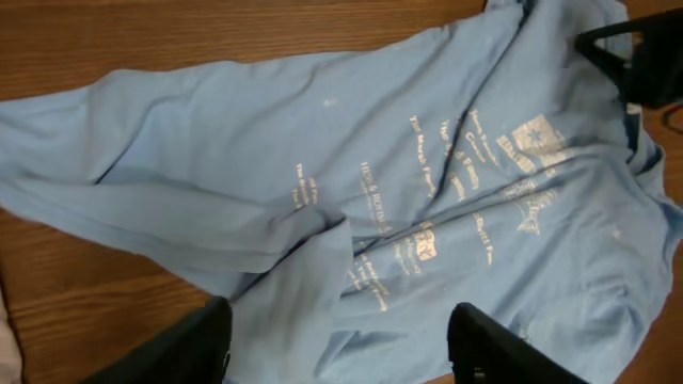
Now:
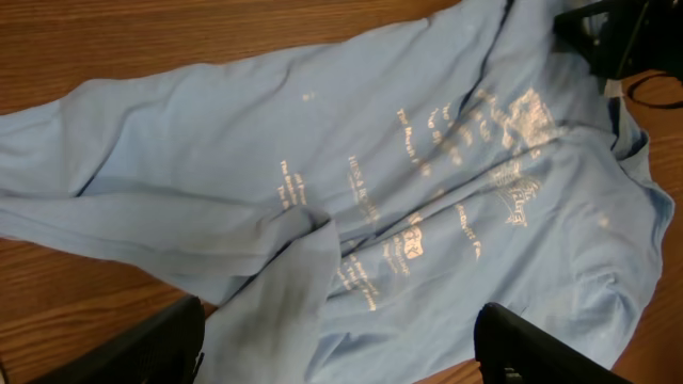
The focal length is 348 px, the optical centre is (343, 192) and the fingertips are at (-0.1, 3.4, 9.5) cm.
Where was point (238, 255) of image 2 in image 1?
[250, 252]
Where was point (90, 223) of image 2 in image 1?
[107, 211]
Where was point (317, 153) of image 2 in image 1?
[332, 157]
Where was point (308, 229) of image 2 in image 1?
[322, 228]
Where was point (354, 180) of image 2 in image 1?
[367, 185]
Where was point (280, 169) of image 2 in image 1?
[295, 171]
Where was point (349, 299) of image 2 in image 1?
[360, 298]
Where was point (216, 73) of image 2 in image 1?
[241, 71]
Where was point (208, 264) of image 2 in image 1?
[220, 259]
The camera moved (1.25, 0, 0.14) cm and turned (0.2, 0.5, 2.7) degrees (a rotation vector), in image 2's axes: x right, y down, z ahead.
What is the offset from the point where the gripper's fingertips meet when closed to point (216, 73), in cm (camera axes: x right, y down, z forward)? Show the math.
Same point in image 1: (241, 71)
Lens distortion: small
Without the rotation = (241, 71) rotated by (-0.2, -0.5, -2.7) degrees = (232, 77)
Disparity in x = 232 - 216 = 16 px
Pixels from centre = 232 - 343 = -111 px
Depth = (focal length * move right - pixels from centre * move ahead) / disparity = (348 * 1.25 - (-111) * 0.14) / 16 = (435 - (-15.54)) / 16 = 450.54 / 16 = 28.2 cm
Right of the camera ~ -10.3 cm
Down from the camera ~ -9.8 cm
From the fingertips = (right, down, depth) - fingertips = (-10.3, -9.8, 28.2) - (-0.1, 3.4, 9.5) = (-10.2, -13.2, 18.7) cm
Between the fingers? no
